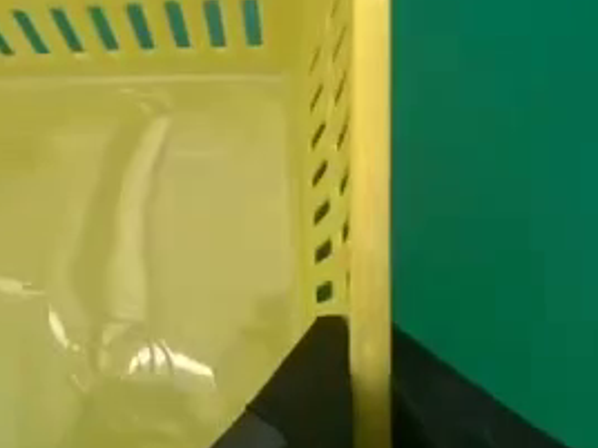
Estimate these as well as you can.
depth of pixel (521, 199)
14.6 cm
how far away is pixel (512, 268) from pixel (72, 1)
9.9 cm
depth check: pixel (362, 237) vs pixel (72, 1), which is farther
Pixel (72, 1)
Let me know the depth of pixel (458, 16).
15.1 cm
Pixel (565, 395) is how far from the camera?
14.1 cm
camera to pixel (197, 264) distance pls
15.0 cm
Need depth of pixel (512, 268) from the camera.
14.4 cm
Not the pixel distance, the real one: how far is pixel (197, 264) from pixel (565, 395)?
7.8 cm
